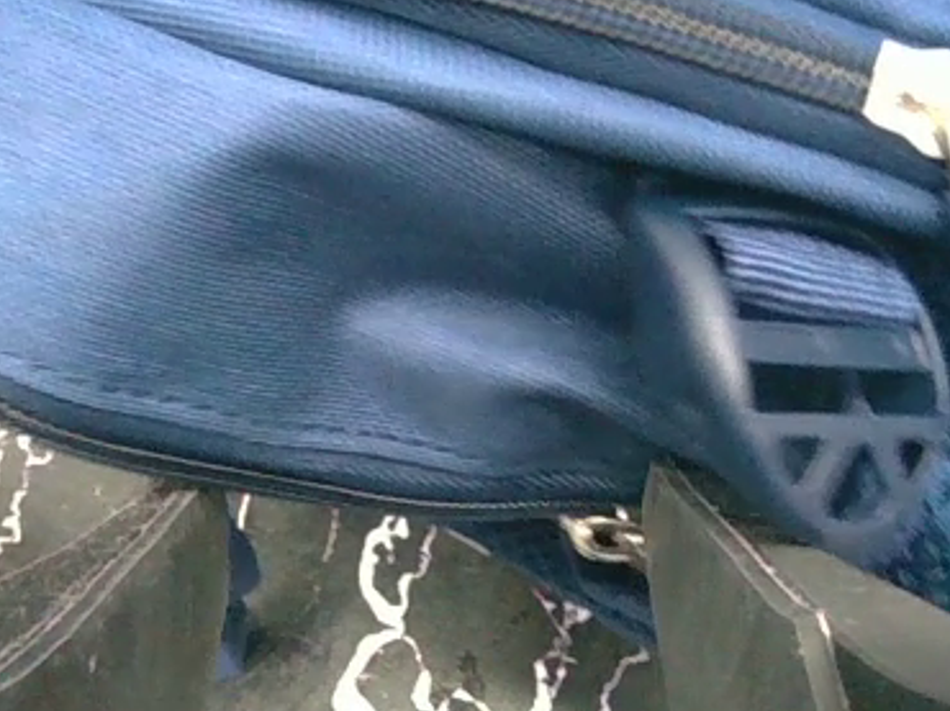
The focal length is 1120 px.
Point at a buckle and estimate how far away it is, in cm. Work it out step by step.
Position in the image: (735, 334)
Edge pixels: (636, 315), (945, 433)
Apparent size = √((945 − 636)² + (433 − 315)²) = 331 px
Actual size ≈ 3.7 cm
Depth = focal length × actual size ÷ apparent size = 1120 × 3.7 ÷ 331 = 12.5 cm
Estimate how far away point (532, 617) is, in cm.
31.8
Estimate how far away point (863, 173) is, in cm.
12.6
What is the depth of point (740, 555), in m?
0.102
